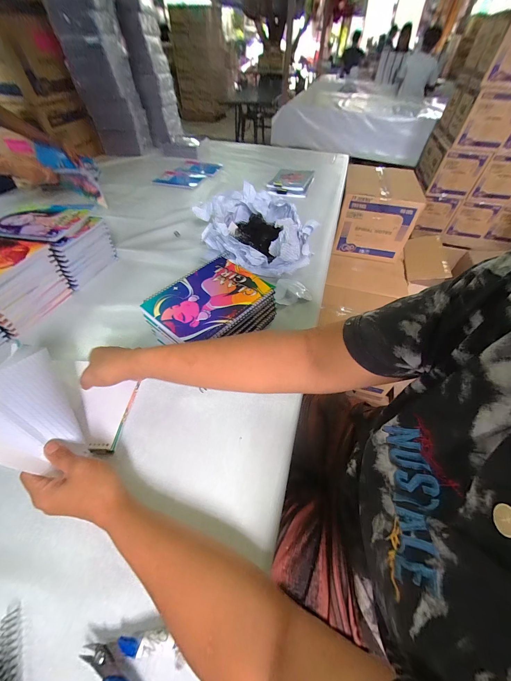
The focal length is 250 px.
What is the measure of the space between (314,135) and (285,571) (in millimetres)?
2790

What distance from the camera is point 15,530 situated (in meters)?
0.302

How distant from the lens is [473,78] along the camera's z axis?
1575 millimetres

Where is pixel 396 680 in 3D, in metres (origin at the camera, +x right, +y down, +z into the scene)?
(0.089, 0.215, 0.156)

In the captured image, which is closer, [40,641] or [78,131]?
[40,641]

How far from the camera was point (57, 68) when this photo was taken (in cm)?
99.3

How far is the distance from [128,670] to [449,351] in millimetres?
400

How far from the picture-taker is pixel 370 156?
2.231m

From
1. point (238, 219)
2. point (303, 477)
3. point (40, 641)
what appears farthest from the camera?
point (238, 219)

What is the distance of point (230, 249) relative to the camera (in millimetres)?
606

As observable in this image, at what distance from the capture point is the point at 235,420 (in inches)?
15.38

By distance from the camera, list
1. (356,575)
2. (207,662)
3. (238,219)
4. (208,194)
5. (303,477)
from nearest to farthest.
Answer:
(207,662) → (356,575) → (303,477) → (238,219) → (208,194)

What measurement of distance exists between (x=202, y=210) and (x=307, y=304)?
0.412 metres

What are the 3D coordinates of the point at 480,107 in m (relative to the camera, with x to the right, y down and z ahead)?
(1.289, -1.335, 1.412)

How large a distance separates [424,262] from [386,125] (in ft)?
4.646

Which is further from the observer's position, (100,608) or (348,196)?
(348,196)

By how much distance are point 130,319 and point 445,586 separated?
594 mm

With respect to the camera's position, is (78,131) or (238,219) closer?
(238,219)

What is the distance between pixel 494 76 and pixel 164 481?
2.366m

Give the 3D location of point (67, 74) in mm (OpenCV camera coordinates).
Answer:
(-773, -1091, 1013)

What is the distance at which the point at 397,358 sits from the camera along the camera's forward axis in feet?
0.713

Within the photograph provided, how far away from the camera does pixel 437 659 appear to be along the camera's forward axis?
156 mm

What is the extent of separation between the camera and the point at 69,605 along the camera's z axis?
10.18 inches
